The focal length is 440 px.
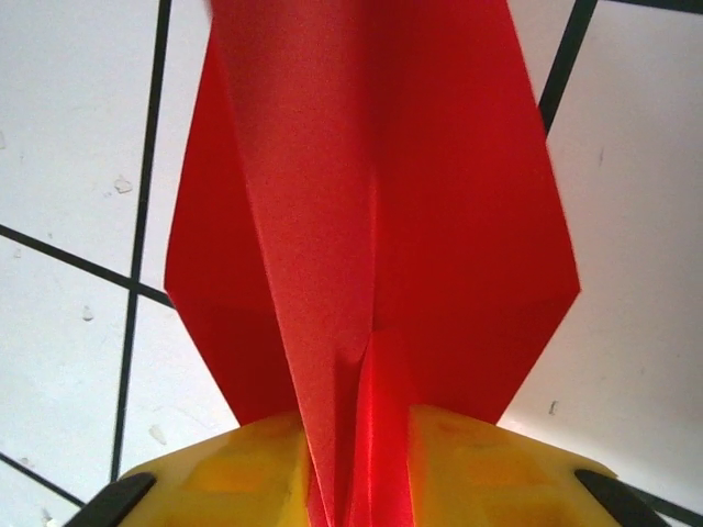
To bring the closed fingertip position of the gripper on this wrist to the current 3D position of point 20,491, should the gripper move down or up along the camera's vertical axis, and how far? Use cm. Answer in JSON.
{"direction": "down", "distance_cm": 6.0}

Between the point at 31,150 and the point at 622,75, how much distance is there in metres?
0.17

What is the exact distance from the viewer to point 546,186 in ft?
0.29

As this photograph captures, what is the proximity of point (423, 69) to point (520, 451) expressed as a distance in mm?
72

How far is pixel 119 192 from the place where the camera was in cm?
13.1

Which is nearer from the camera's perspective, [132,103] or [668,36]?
[668,36]

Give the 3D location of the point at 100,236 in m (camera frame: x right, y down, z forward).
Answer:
(-0.080, -0.010, 0.137)

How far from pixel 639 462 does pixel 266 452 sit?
8.7 cm

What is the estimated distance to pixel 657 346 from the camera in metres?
0.09

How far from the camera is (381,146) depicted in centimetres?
8.9

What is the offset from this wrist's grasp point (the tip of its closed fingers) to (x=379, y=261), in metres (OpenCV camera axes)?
(0.004, -0.036, 0.002)

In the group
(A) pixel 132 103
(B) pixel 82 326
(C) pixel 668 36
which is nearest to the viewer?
(C) pixel 668 36

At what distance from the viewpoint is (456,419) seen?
0.08m

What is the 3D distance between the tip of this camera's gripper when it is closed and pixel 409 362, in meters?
0.02

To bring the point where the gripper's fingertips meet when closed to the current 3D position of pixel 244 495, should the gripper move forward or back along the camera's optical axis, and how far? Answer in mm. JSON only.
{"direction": "back", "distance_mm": 34}

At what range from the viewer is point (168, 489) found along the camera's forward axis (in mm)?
61

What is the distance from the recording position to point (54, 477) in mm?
172

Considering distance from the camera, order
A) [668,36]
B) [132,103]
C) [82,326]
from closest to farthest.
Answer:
[668,36]
[132,103]
[82,326]

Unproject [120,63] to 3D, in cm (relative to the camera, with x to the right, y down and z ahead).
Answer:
(-6.5, -5.8, 12.1)

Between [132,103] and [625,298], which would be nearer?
[625,298]

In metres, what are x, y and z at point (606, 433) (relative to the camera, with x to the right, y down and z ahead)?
(0.060, 0.038, 0.100)

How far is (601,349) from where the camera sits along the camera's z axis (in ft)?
0.32

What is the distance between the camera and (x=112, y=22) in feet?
0.39

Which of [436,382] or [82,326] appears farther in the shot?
[82,326]

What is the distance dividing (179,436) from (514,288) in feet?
0.39

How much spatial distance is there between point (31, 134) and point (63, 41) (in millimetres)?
32

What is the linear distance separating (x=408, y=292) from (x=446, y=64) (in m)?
0.05
